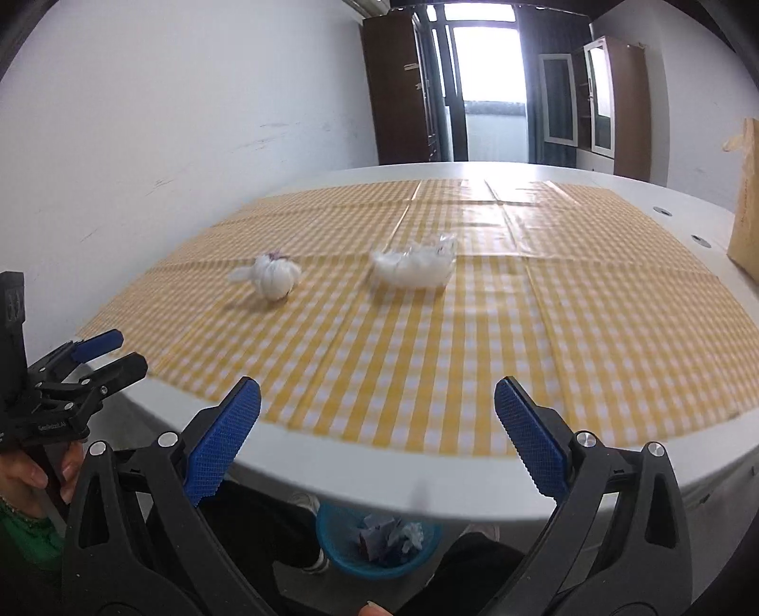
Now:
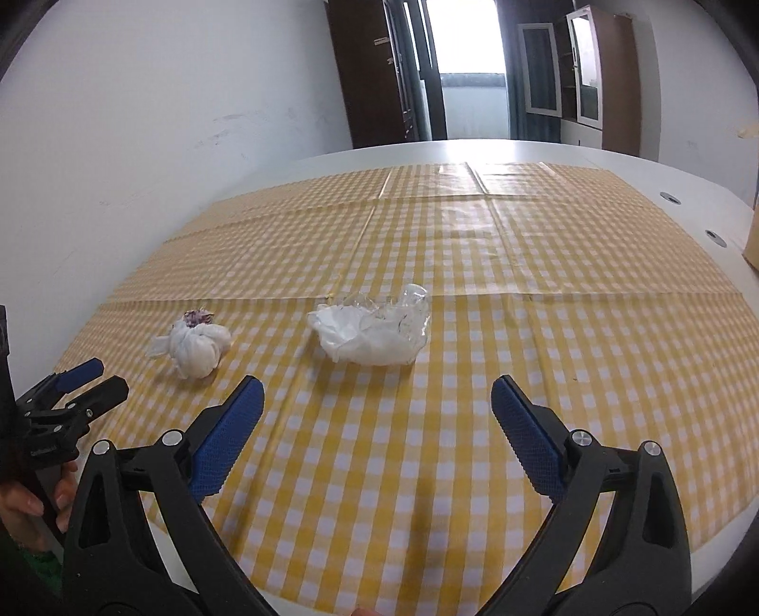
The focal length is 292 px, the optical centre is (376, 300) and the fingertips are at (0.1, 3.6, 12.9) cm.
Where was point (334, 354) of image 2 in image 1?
[387, 282]
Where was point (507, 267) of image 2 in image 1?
[511, 244]
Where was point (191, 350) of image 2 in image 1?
[274, 273]
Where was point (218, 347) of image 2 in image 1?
[293, 278]
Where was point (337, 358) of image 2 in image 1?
[388, 286]
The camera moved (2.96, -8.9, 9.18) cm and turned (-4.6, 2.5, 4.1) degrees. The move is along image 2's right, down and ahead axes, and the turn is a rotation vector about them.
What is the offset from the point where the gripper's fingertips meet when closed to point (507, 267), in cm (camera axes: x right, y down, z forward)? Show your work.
In image 1: (511, 244)
Lens distortion: too large to triangulate
Estimated depth: about 29.0 cm
Right of the camera: about 14.0 cm
Down from the camera: about -3.6 cm
Offset = (right, down, depth) - fingertips = (14.0, -3.6, 29.0) - (0.1, 3.6, 12.9) = (13.9, -7.2, 16.1) cm
Between the fingers? no
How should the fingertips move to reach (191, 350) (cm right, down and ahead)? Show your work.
In image 1: (274, 273)
Lens distortion: too large to triangulate
Estimated depth: about 21.2 cm
Right of the camera: about -16.0 cm
Down from the camera: about 4.3 cm
Offset = (right, down, depth) - fingertips = (-16.0, 4.3, 21.2) - (0.1, 3.6, 12.9) = (-16.1, 0.7, 8.3) cm
Between the fingers? no
